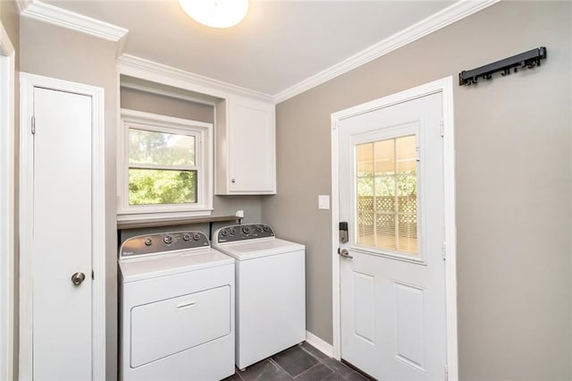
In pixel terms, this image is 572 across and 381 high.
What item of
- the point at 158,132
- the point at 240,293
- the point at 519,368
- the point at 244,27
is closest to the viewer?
the point at 519,368

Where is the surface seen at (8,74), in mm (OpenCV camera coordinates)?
(-1332, -555, 1266)

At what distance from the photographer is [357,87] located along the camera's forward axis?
2100 mm

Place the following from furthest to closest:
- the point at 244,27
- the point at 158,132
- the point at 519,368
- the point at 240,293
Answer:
the point at 158,132 > the point at 240,293 > the point at 244,27 > the point at 519,368

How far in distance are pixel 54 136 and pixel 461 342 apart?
268 cm

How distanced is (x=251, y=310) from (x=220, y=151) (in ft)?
5.07

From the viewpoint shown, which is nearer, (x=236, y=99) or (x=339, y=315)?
(x=339, y=315)

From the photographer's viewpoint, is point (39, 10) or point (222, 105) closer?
point (39, 10)

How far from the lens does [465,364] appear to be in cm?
151

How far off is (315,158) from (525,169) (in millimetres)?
1481

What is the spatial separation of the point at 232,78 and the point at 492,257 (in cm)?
235

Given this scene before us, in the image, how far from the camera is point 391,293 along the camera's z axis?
188cm

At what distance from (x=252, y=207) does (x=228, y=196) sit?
336mm

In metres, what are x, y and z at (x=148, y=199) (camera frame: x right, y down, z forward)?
(-1.30, 0.09, 2.51)

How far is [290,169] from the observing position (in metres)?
2.74

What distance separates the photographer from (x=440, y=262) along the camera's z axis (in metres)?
1.63

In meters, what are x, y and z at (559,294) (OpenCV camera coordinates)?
(1.26, 0.48, 1.21)

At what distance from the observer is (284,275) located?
7.72 feet

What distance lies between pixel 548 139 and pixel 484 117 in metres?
0.29

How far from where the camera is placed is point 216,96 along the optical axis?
256 cm

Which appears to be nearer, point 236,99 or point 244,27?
point 244,27

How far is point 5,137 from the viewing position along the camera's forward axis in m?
1.25

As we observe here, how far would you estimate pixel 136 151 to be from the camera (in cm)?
245
